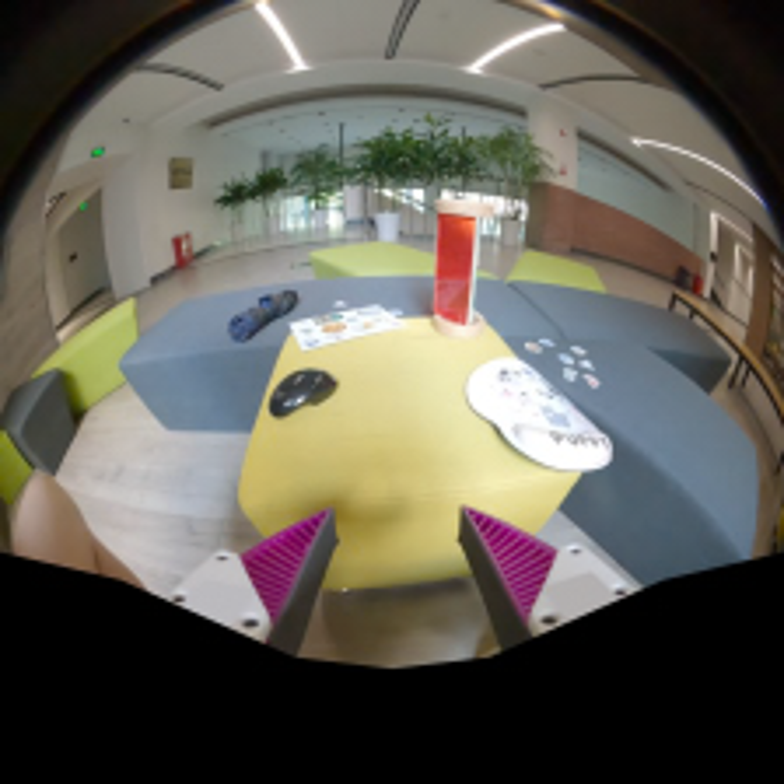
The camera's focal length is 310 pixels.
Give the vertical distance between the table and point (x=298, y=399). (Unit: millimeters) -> 15
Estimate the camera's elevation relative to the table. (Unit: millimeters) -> 257
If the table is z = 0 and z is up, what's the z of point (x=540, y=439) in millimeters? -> 26
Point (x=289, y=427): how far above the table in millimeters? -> 0
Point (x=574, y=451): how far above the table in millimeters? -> 23
